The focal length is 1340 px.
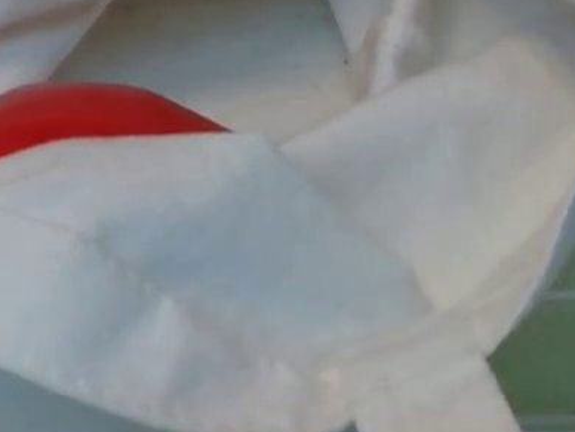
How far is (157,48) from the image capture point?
15.85 inches

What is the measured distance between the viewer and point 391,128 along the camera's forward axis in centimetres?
30.1

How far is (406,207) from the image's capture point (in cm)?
29.8

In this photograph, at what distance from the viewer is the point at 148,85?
1.278 feet

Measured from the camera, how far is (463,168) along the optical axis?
30.5 centimetres

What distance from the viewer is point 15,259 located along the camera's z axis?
23.6cm
